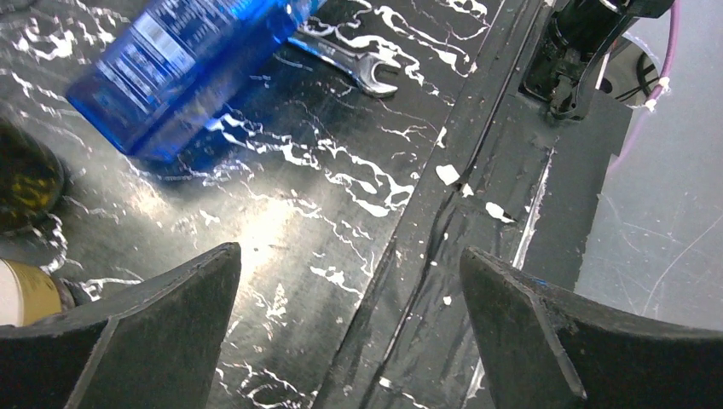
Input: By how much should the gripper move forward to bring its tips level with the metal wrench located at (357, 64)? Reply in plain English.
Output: Approximately 0.236 meters.
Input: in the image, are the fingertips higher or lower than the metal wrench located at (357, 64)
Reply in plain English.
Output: In the image, the fingertips appear lower than the metal wrench located at (357, 64).
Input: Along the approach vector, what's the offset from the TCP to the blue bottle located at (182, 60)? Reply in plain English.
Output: Still 0.141 meters.
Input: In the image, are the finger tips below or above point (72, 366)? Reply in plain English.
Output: In the image, the finger tips are above point (72, 366).
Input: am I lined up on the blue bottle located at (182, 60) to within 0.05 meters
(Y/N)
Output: N
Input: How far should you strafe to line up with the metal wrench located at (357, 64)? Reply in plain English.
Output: 0.005 meters right, roughly.
